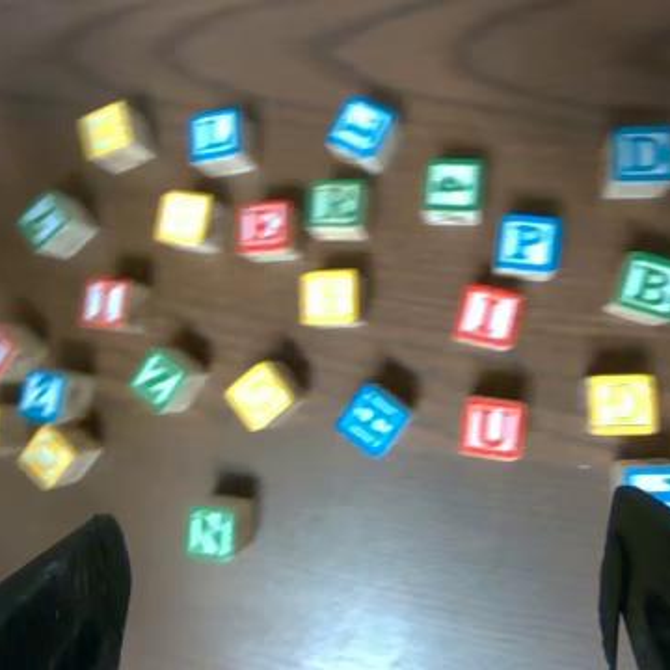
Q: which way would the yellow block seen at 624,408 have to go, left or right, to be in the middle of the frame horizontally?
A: Left.
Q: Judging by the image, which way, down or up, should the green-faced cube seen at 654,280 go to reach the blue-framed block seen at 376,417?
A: Down.
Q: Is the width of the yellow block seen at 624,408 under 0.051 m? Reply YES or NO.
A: YES.
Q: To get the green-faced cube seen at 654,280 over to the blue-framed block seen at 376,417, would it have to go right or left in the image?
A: Left.
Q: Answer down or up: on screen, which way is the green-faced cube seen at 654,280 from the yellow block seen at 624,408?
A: Up.
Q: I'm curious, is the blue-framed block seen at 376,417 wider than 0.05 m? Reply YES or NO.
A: NO.
